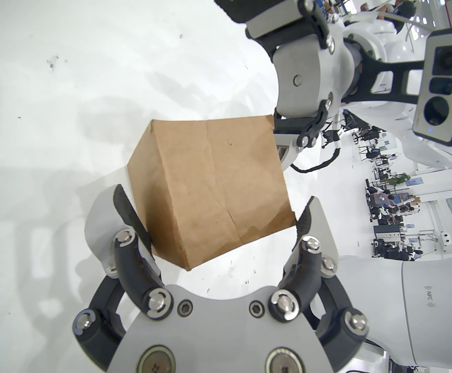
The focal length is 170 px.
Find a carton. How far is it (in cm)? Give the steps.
Pixel: (212, 187)
Endpoints: (194, 121), (224, 252)
Span in pixels = sqrt((224 - 194)**2 + (252 - 121)**2) = 134 px
Physical span ~ 7.6 cm
Depth = focal length * physical span / span in pixels = 170 * 7.6 / 134 = 9.6 cm
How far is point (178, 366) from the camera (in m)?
0.05
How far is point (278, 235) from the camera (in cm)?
30.2
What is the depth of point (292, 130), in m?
0.14
